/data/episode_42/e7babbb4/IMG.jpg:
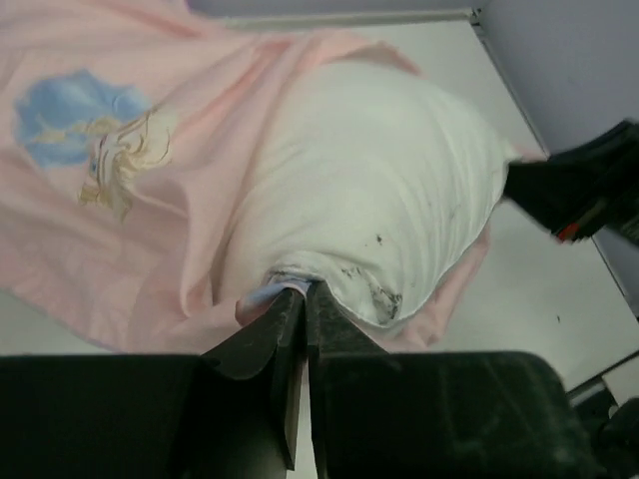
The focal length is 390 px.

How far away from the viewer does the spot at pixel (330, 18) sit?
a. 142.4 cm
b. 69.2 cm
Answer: b
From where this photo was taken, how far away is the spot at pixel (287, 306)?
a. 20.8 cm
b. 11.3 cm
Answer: b
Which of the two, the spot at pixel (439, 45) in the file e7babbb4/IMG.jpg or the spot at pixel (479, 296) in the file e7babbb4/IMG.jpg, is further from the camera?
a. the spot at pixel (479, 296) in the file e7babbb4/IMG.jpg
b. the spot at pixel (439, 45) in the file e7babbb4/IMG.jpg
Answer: b
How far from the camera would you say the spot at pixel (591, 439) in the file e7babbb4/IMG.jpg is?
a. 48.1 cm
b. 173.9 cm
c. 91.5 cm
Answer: a
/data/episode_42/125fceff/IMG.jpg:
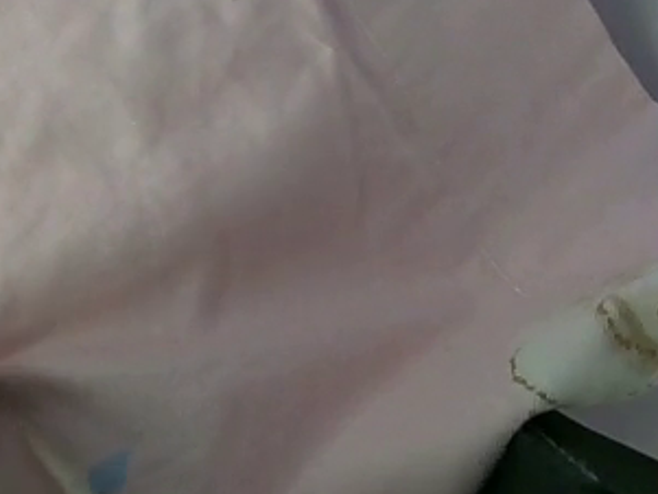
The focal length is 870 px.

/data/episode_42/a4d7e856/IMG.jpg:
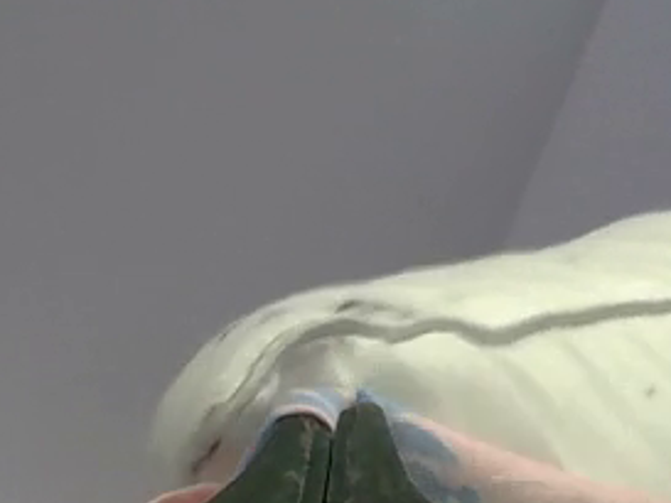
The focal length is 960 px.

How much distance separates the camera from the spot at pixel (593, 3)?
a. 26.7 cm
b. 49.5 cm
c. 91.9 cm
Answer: c
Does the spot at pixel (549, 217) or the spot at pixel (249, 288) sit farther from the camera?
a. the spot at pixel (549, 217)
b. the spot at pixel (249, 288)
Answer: a
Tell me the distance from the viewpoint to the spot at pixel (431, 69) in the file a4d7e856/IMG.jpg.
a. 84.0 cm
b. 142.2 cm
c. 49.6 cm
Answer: a
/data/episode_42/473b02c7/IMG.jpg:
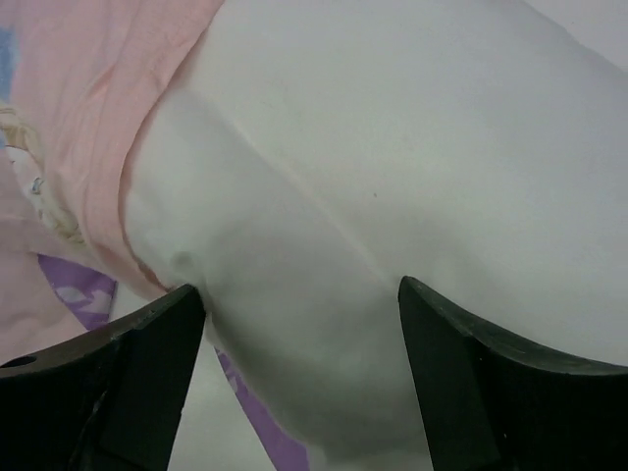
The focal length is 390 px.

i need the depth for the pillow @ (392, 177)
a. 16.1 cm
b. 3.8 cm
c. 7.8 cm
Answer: a
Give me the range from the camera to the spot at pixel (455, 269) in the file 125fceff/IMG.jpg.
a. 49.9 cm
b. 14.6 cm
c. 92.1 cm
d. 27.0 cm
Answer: b
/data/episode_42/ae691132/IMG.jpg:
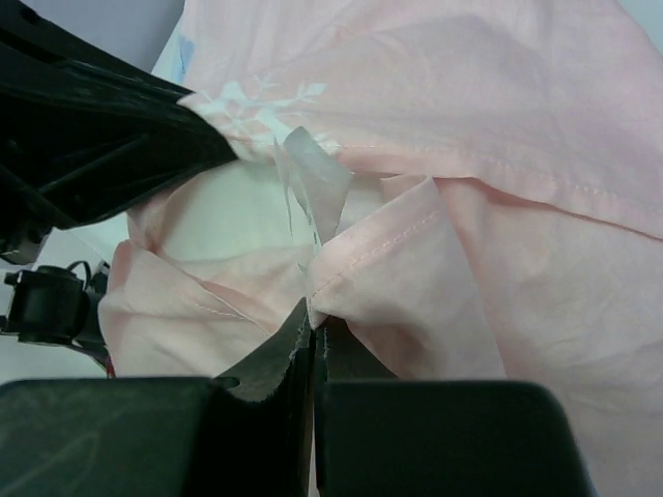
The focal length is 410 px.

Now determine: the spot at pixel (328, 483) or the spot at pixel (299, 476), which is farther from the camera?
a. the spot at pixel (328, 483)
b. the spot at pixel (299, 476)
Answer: b
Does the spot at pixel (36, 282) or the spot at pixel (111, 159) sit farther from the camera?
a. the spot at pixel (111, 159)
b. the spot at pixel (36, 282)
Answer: b
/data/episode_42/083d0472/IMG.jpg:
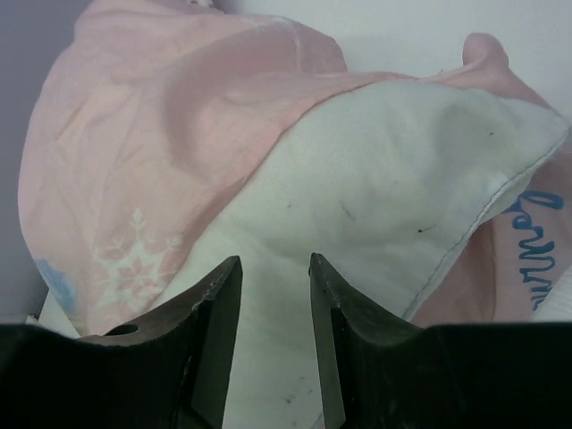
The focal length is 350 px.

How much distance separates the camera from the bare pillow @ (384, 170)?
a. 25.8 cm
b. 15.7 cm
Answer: b
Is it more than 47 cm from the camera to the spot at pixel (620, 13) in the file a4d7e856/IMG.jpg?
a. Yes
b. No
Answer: a
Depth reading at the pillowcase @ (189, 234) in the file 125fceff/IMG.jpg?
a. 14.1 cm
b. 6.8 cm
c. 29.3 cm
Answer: a
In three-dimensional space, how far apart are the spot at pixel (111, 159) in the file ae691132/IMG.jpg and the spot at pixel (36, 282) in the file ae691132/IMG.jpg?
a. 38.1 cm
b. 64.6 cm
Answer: a
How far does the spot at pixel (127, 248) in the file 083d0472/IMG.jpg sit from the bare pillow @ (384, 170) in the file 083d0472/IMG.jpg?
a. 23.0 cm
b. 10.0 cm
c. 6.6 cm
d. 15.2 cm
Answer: d
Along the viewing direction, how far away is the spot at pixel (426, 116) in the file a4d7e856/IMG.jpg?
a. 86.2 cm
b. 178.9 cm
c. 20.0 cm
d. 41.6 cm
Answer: a
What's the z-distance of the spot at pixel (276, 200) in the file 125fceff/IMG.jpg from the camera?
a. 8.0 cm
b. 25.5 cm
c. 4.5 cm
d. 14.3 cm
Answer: d
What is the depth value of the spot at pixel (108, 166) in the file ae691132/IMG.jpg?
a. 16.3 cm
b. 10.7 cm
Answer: a
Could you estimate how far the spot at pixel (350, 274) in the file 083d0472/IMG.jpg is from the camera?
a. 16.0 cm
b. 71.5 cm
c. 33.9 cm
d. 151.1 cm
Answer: a
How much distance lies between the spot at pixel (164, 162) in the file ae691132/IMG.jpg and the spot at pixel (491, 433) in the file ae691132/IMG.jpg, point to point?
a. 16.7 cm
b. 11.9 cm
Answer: a
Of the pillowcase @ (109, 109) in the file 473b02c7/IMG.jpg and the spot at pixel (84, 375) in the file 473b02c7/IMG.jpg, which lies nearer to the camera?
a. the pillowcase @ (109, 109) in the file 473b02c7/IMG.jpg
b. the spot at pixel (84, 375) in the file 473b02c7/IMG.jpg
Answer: b
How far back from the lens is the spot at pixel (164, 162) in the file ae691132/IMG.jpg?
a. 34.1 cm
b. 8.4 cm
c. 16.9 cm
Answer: c
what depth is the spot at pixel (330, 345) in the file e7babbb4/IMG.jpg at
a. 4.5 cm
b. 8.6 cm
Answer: b
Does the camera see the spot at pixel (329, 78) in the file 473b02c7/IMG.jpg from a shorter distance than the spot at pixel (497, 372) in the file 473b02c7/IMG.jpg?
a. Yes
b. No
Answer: b
